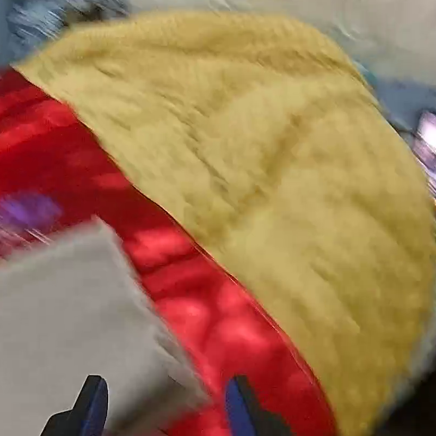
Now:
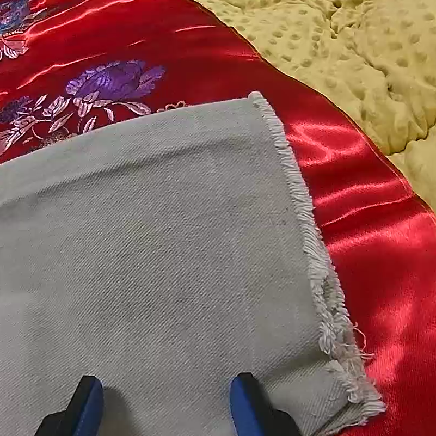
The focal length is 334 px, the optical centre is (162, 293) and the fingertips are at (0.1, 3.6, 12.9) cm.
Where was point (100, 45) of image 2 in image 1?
[14, 176]
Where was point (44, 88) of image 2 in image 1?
out of view
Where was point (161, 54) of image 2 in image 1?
[58, 185]
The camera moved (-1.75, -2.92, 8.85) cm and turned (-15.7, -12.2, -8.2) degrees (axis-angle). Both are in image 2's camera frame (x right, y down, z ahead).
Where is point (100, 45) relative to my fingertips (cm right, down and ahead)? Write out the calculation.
Match in image 1: (14, 176)
Lens distortion: too large to triangulate
Depth by eye ≈ 22.1 cm
Right of the camera ≈ -5.2 cm
Down from the camera ≈ -20.9 cm
Offset = (right, down, depth) − fingertips = (-5.2, -20.9, 22.1) − (0.1, 3.6, 12.9) = (-5.3, -24.5, 9.2) cm
Between the fingers? no
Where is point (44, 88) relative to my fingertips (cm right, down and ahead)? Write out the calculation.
Match in image 1: out of view, so can't triangulate
Depth by eye ≈ 20.5 cm
Right of the camera ≈ -8.9 cm
Down from the camera ≈ -15.4 cm
Offset = (right, down, depth) − fingertips = (-8.9, -15.4, 20.5) − (0.1, 3.6, 12.9) = (-9.0, -19.0, 7.6) cm
Between the fingers? no
